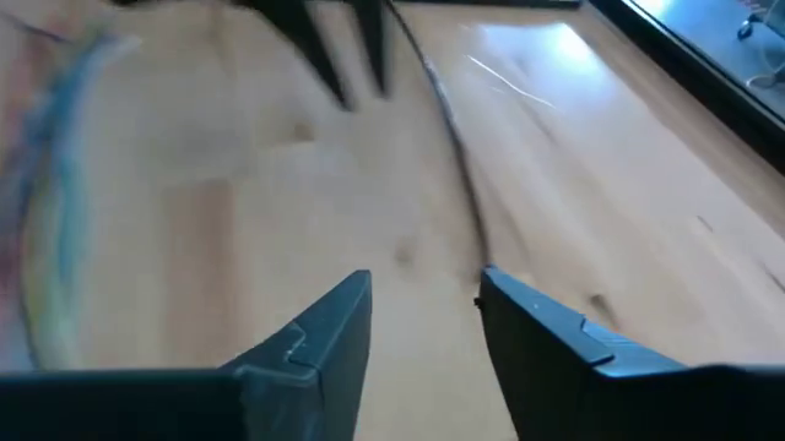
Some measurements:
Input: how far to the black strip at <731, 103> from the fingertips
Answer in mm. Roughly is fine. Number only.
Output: 355
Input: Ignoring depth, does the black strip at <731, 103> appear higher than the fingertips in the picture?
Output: yes
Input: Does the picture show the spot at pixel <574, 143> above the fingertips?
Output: yes
